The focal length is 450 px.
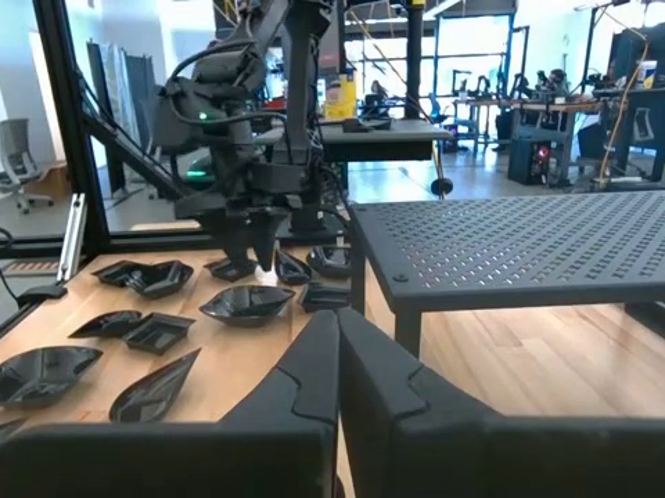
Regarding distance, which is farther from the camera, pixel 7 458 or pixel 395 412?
pixel 395 412

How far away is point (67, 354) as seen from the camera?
40.4 centimetres

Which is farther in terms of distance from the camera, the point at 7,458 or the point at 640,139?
the point at 640,139

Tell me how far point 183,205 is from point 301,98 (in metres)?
0.29

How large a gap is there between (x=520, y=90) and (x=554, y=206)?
15.630 ft

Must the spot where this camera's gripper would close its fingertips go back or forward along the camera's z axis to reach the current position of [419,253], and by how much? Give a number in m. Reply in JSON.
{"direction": "forward", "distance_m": 0.211}

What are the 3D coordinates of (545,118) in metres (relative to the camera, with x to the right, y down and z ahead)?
(2.063, -1.281, 4.570)

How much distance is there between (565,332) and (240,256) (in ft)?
1.19

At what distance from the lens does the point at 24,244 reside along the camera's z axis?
752mm

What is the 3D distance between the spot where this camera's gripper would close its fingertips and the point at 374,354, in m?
0.03

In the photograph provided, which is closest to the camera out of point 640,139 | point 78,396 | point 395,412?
point 395,412

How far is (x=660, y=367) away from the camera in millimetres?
423

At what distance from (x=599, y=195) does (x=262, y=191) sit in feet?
1.16

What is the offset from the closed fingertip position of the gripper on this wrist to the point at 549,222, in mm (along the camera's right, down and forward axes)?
(177, -42, 277)

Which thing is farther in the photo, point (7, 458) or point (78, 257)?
point (78, 257)

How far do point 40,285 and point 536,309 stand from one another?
2.135 ft

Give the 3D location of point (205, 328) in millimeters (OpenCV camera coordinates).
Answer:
(-143, 89, 494)

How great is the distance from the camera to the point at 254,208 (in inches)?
20.64

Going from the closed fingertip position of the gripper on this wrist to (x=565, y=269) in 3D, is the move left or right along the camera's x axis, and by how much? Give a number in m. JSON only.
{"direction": "right", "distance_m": 0.143}

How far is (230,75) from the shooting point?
1.673 feet

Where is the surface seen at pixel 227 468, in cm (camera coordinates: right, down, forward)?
(-0.8, 1.7, 3.5)

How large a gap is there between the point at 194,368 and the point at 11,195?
440.9 cm

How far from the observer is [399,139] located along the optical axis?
1.06 m

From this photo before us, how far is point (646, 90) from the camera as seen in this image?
13.502 feet

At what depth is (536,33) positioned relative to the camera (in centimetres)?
464.6

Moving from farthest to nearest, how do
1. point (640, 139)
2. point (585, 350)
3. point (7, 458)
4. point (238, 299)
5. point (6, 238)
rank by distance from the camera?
point (640, 139), point (6, 238), point (238, 299), point (585, 350), point (7, 458)

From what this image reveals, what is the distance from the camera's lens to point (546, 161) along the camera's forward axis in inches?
175.31
